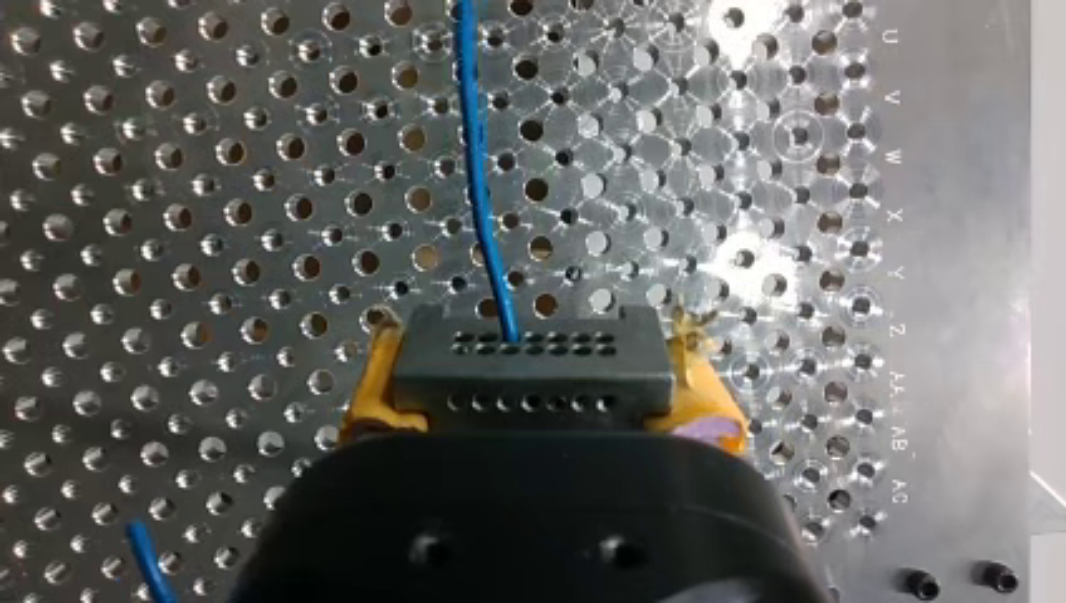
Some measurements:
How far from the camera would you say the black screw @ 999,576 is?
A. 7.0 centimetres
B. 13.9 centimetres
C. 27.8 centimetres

C

